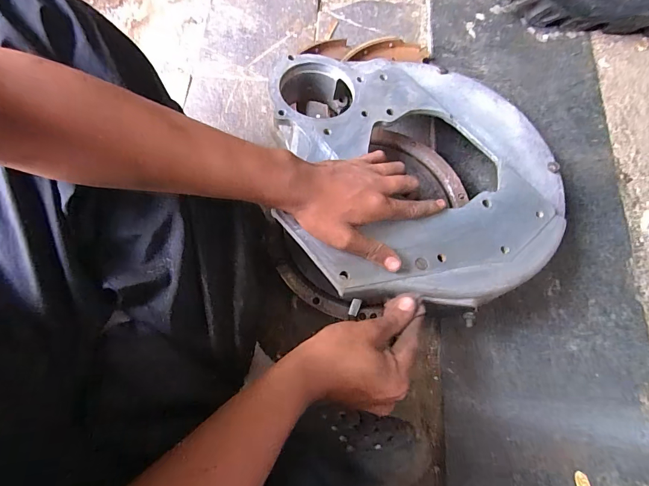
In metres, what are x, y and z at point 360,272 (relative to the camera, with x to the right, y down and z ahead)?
(0.037, 0.030, 0.379)

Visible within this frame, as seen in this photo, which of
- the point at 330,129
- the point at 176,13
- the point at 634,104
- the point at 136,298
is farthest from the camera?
the point at 176,13

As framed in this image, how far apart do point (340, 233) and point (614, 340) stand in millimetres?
430

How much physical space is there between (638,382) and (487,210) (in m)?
0.320

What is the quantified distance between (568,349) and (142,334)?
52.9 cm

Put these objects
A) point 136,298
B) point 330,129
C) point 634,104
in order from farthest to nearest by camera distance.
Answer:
point 634,104 > point 330,129 > point 136,298

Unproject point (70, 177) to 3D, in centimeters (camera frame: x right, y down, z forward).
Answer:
(-20.5, -5.3, 29.9)

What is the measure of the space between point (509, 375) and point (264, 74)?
0.600 m

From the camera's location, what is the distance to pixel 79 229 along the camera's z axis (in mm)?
347

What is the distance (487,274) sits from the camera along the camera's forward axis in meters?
0.400

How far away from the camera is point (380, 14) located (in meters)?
0.683

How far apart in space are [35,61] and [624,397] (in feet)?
2.344

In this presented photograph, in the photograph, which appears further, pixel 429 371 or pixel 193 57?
pixel 193 57

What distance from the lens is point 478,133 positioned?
48.7cm

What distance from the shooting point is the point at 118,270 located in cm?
36.0

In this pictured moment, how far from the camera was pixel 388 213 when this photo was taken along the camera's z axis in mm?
379

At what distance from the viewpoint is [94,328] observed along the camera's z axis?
359 mm

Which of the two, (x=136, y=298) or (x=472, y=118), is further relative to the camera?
(x=472, y=118)

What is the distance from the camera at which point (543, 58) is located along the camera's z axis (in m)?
0.651

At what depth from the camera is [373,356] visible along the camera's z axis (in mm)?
321

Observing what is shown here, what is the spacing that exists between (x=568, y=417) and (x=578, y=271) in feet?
0.651

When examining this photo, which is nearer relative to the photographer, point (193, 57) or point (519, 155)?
point (519, 155)

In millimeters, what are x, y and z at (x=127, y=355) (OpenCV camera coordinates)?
(-194, 111, 366)
